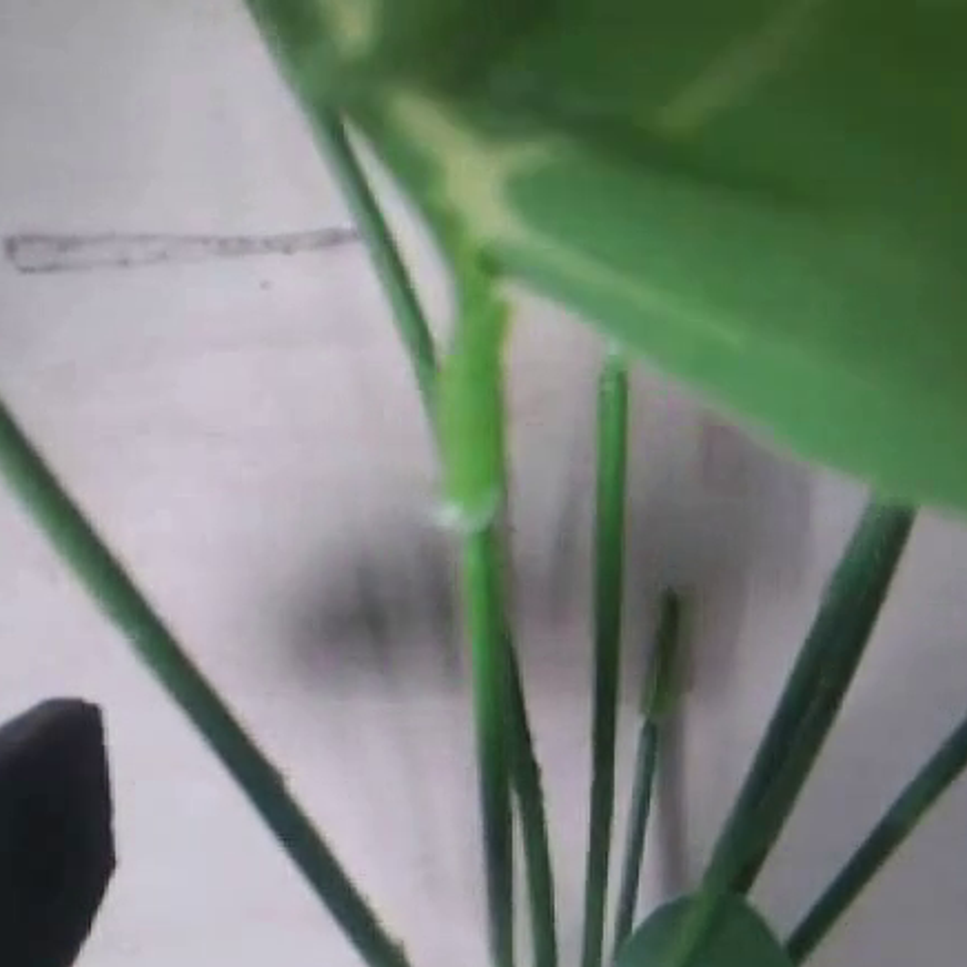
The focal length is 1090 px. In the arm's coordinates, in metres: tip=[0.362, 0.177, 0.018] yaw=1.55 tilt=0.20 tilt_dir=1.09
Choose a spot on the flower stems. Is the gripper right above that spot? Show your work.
Flower stems: pixel (484, 555)
Spot straight below the gripper: (505, 604)
Error right in the image ≈ -0.002 m
Error up in the image ≈ 0.007 m
Image right, in the arm's axes = (cos(yaw), sin(yaw)) = (cos(1.55), sin(1.55)) = (0.021, 1.000)
Image up, in the arm's axes = (-sin(yaw), cos(yaw)) = (-1.000, 0.021)
Move = error right × image right + error up × image up = -0.002 × (0.021, 1.000) + 0.007 × (-1.000, 0.021) = (-0.007, -0.002) m
Goal = tip + move = (0.362, 0.177) + (-0.007, -0.002) = (0.355, 0.175) m
Distance to move = √((-0.007)² + (-0.002)²) = 0.007 m
Lined up (within 0.02 m)? 0.007 < 0.02, so yes
